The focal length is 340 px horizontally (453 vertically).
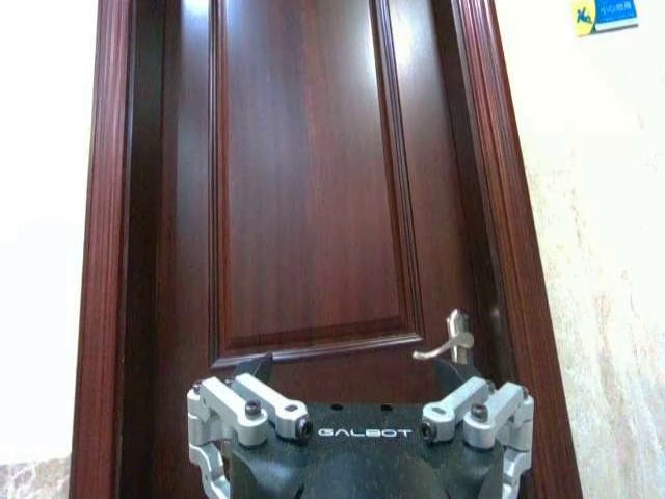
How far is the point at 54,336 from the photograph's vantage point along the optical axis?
61.2 centimetres

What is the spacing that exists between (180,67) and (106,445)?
63.6 cm

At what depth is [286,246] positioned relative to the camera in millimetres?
726

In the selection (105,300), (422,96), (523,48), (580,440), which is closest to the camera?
(580,440)

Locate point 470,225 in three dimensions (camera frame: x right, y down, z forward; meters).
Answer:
(0.278, -0.044, 0.699)

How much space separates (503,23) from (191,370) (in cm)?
82.0

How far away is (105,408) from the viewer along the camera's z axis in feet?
1.868

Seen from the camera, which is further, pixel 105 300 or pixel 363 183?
pixel 363 183

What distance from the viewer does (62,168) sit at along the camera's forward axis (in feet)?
2.202

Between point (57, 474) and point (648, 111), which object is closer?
point (57, 474)

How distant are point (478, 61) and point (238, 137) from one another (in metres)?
0.525

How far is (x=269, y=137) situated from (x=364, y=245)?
11.32 inches

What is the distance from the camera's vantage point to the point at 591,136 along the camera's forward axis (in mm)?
618

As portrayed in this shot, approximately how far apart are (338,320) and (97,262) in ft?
1.498

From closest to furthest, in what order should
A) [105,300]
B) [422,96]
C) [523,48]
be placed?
[105,300]
[523,48]
[422,96]

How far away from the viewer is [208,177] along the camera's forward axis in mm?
764

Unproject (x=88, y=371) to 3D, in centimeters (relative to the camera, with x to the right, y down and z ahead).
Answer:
(-42.7, 15.3, 58.0)

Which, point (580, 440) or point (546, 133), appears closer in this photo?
point (580, 440)

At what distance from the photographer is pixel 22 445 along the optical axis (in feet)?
1.912

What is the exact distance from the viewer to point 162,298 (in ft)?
2.353

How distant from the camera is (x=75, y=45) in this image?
0.719m

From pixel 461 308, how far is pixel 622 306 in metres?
0.258

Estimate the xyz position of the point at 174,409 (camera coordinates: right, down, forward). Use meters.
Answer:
(-0.326, 0.235, 0.677)
